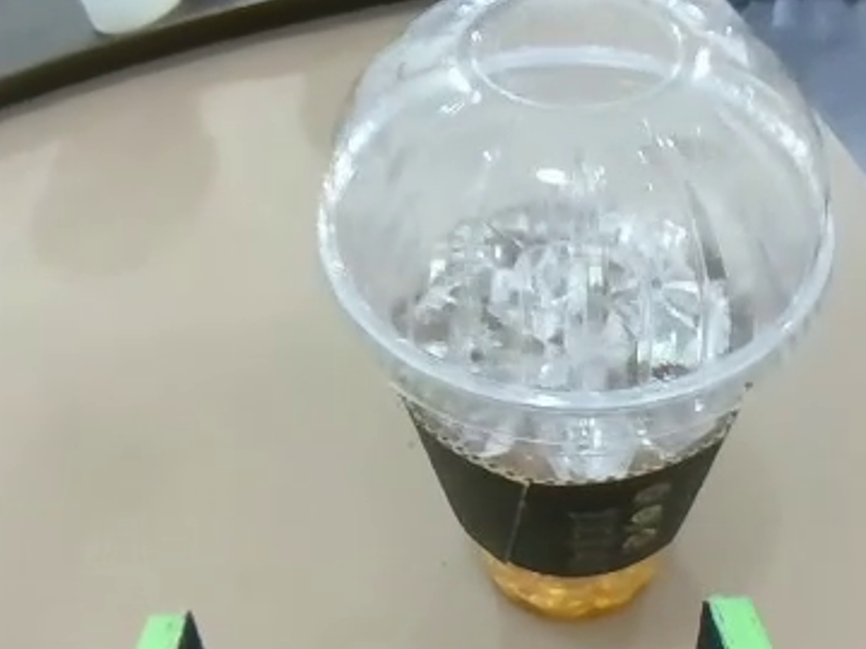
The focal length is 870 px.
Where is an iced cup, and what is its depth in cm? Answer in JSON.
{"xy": [576, 231], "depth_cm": 12.0}
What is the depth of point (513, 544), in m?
0.194
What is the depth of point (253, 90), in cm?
41.4
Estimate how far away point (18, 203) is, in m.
0.374
